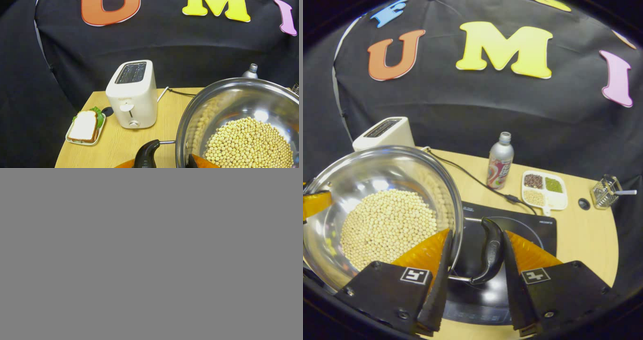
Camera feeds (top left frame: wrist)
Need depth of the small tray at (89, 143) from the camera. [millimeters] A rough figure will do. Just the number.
327
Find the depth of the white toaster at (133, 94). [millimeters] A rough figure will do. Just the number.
308
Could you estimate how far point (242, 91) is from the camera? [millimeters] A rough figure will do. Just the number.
170
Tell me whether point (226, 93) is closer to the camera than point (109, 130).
yes
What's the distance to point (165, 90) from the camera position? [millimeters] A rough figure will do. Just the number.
533
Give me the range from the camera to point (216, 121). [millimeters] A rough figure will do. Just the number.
175
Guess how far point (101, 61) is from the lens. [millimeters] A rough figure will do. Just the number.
582
